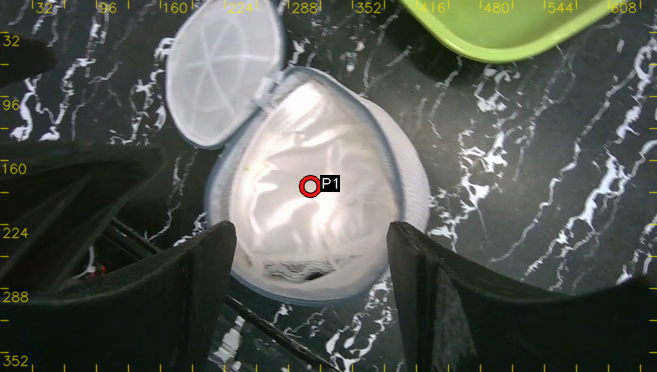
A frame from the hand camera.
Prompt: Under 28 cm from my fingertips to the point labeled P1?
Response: Yes.

